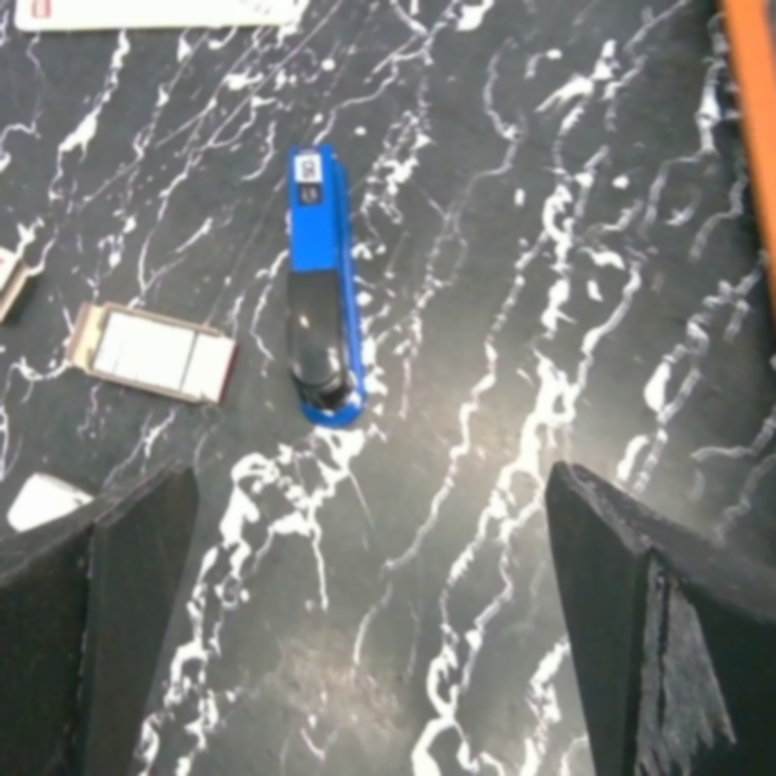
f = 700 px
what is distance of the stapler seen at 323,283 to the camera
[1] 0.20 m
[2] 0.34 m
2
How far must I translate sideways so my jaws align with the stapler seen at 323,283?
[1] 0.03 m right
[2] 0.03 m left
2
